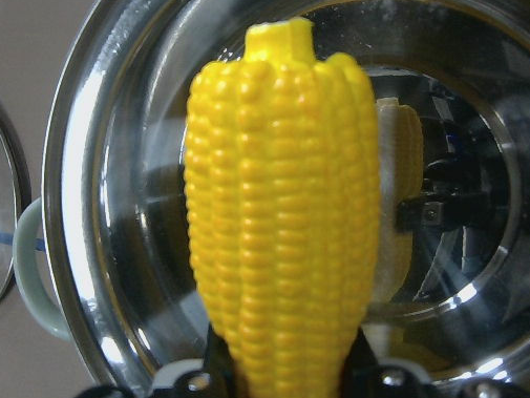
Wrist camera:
Question: I'd like the distance from the camera to the corn near (281, 161).
a) 11.0 cm b) 7.0 cm c) 4.5 cm d) 2.9 cm
Answer: a)

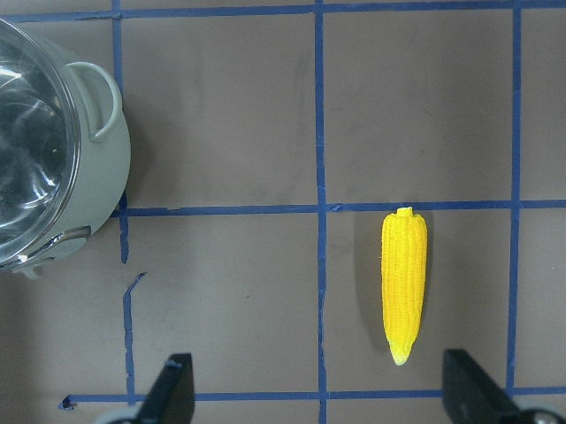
Question: I'd like the distance from the camera to the corn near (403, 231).
a) 45.9 cm b) 25.1 cm c) 13.7 cm
Answer: a)

